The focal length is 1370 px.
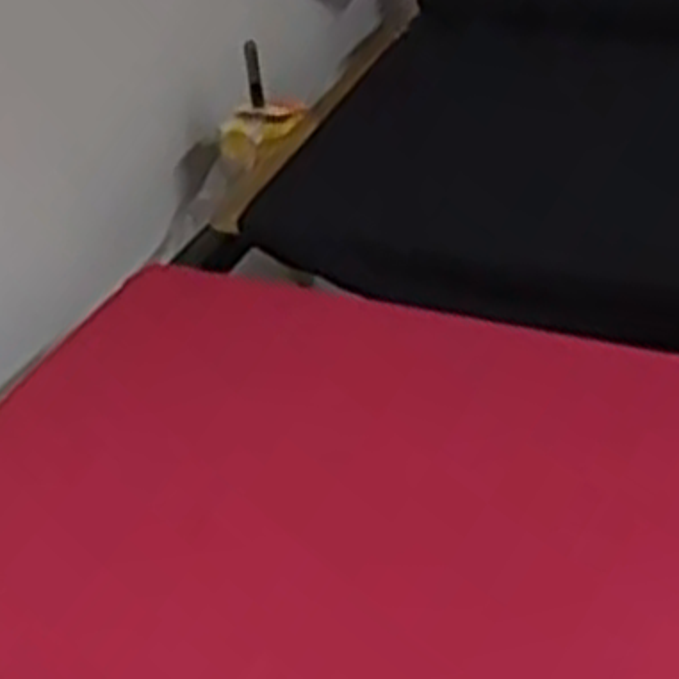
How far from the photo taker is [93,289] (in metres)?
1.39

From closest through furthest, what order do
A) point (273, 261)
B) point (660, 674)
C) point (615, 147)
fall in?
1. point (660, 674)
2. point (273, 261)
3. point (615, 147)

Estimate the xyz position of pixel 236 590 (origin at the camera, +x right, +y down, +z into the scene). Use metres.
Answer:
(-0.056, 0.136, 0.745)

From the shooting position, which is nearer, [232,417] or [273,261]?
[232,417]

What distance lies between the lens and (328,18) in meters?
1.62

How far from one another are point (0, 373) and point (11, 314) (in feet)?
0.20

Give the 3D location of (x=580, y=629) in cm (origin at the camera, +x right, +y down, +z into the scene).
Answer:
(12.2, 14.8, 70.8)

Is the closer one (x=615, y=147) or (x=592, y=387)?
(x=592, y=387)

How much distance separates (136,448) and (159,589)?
12.2 centimetres

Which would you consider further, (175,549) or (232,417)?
(232,417)

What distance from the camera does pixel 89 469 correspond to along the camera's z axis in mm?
819

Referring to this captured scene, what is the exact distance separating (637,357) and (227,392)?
0.867 feet

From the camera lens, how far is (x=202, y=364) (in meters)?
0.91

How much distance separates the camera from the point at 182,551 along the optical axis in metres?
0.76

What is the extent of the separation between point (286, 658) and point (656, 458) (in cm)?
24.3

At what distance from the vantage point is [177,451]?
81.9 centimetres

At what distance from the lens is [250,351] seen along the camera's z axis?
0.91m

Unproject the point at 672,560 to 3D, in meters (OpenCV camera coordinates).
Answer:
(0.177, 0.117, 0.738)

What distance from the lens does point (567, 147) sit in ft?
4.74

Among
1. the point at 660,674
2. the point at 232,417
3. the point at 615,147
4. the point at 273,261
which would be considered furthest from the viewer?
the point at 615,147

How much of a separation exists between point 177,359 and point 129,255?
1.717 feet

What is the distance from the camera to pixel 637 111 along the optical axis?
136.4cm

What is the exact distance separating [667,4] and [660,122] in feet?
0.41
